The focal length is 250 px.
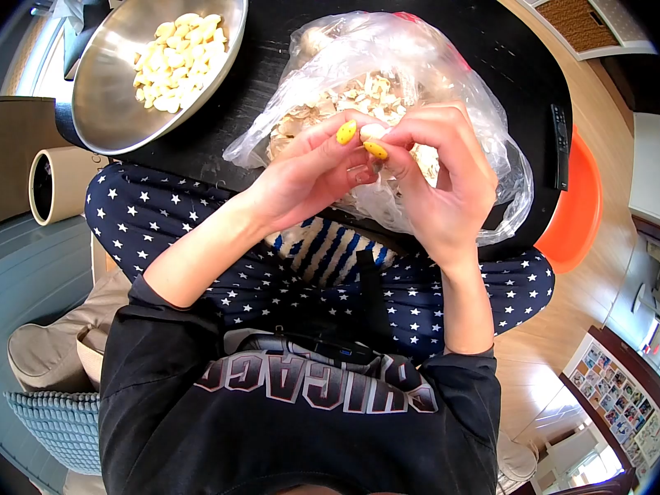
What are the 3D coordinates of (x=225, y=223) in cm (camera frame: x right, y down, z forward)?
(-9.0, -2.1, 20.6)

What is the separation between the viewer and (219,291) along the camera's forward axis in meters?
0.340

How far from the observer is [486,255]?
34.2 cm

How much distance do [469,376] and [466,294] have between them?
0.131 metres

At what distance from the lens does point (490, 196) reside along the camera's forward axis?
121mm

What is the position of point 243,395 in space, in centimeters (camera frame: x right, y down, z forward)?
(-7.8, 13.3, 19.1)

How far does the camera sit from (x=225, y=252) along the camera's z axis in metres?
0.225

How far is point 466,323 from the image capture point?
0.770 ft

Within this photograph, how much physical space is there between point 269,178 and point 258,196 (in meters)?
0.017

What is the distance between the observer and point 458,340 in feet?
0.866

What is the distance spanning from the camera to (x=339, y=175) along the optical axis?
20.3cm

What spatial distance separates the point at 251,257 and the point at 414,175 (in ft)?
0.945

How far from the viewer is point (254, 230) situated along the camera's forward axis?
21.2 cm

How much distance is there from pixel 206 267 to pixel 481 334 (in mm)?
308

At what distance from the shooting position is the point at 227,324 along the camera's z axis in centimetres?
34.4

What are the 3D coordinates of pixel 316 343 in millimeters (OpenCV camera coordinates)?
(-16, 114, 286)
